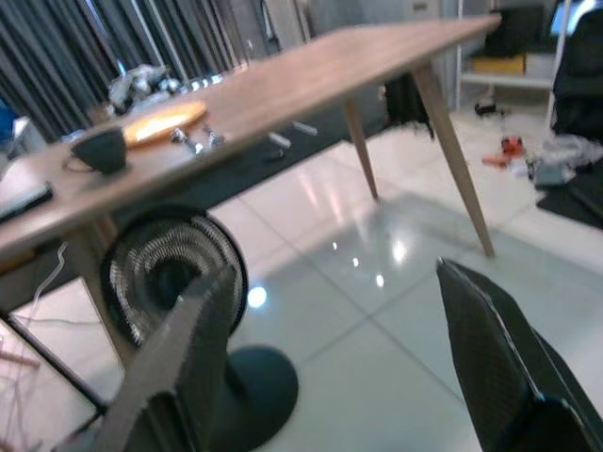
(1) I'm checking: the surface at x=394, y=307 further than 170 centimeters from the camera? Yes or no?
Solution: no
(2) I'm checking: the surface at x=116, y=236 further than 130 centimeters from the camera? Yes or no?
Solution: no
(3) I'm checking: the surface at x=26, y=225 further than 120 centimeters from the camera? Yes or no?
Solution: no
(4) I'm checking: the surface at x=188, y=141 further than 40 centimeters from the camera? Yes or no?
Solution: yes
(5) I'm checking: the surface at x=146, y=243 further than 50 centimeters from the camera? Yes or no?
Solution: yes
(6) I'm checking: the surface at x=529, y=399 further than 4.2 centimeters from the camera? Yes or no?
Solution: yes
